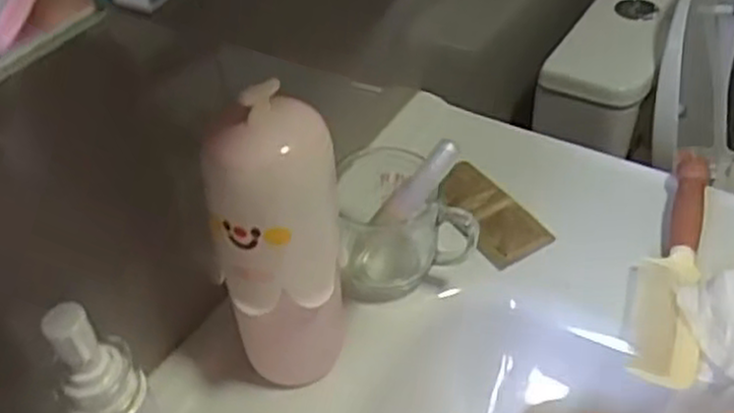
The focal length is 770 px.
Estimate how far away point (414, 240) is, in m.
0.528
